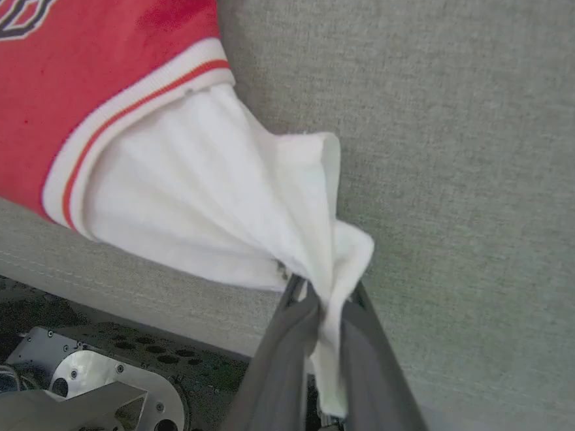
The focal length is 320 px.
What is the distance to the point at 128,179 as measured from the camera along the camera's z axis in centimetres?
13.4

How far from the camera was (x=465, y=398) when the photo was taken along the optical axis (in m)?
0.127

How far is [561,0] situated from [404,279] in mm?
122

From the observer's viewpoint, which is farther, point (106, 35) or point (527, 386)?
point (106, 35)

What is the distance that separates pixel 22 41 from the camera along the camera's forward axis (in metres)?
0.155

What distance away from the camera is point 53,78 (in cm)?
14.8

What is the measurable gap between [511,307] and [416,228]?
0.163 feet

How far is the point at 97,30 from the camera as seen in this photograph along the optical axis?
0.144 m

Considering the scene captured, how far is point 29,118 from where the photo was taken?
14.9 cm

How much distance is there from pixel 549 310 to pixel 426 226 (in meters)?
0.059

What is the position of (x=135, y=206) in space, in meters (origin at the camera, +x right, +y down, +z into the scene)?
(-0.059, -0.003, 0.133)

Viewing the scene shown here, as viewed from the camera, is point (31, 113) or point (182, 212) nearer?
point (182, 212)

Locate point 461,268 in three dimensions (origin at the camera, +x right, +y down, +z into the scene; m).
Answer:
(0.070, 0.021, 0.122)

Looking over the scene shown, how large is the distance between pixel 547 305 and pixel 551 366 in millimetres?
25

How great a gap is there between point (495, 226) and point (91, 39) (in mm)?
185

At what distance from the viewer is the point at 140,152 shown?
0.132 metres

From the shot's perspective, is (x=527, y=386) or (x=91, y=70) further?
(x=91, y=70)

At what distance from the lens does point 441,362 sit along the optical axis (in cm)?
12.8

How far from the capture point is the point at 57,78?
0.483 ft

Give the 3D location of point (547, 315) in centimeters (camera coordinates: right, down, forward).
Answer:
(10.3, 4.0, 11.4)
